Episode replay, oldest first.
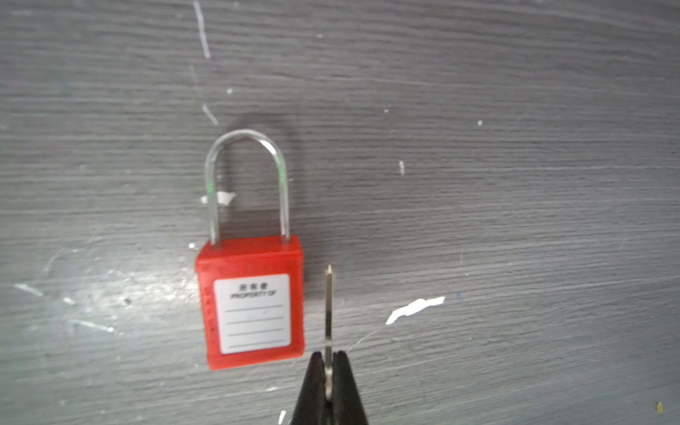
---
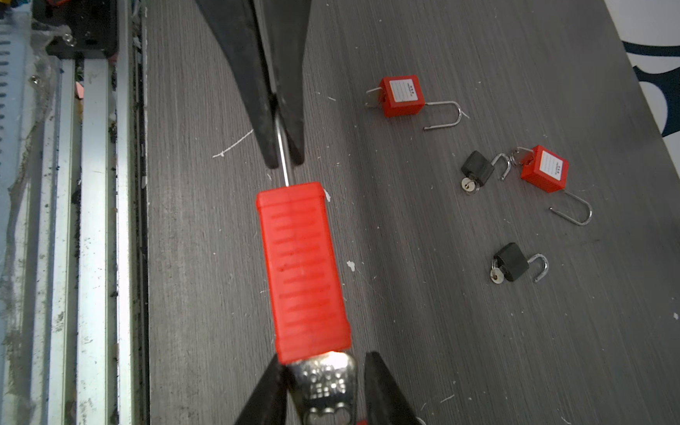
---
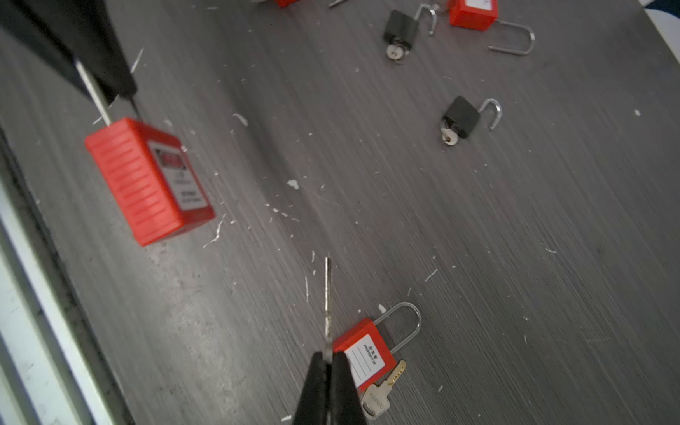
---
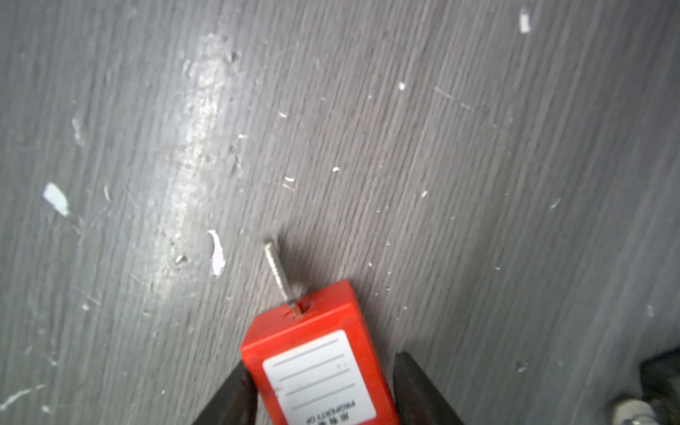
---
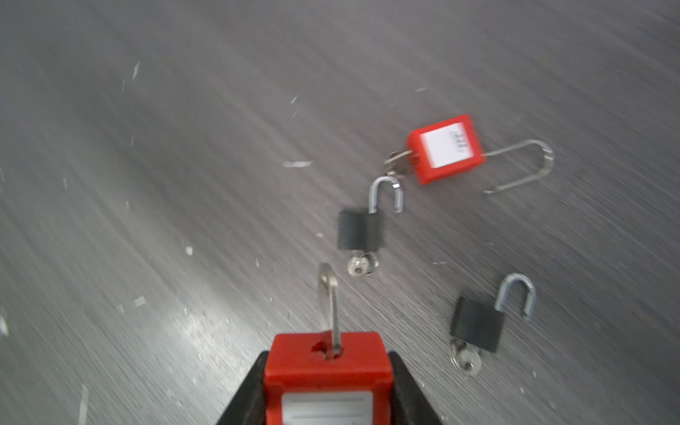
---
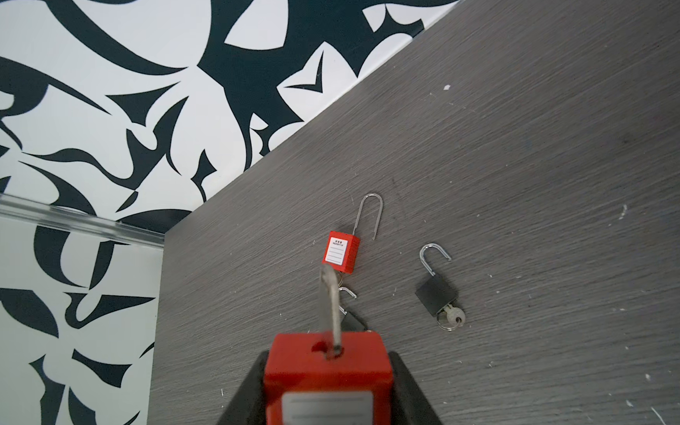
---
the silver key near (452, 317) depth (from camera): 26 centimeters.
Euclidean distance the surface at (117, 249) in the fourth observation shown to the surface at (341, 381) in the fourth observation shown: 9 centimeters.
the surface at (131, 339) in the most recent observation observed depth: 59 centimeters.
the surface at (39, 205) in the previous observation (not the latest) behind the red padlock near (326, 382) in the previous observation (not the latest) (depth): 16 centimeters.
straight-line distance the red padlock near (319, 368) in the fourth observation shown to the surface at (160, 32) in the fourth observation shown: 12 centimeters.
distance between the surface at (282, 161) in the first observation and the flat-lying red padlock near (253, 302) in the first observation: 5 centimeters.
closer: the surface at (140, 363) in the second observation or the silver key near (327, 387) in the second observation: The silver key near (327, 387) in the second observation.
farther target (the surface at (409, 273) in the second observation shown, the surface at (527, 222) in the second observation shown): The surface at (527, 222) in the second observation shown.
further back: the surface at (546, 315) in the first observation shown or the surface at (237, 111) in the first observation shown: The surface at (546, 315) in the first observation shown.
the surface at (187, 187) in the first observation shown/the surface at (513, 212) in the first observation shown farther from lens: The surface at (513, 212) in the first observation shown.
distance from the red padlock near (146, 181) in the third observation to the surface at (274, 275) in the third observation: 15 centimeters.
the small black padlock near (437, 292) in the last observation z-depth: 27 centimeters.
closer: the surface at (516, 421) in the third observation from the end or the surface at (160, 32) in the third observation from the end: The surface at (160, 32) in the third observation from the end.
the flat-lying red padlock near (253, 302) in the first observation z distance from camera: 10 centimeters.
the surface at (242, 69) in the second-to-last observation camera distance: 24 centimeters.
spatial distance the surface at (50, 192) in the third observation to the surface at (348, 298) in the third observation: 26 centimeters.
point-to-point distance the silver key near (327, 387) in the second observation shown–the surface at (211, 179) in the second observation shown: 24 centimeters.
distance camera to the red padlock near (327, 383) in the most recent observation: 7 centimeters.
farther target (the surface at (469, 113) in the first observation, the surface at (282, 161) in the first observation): The surface at (469, 113) in the first observation.
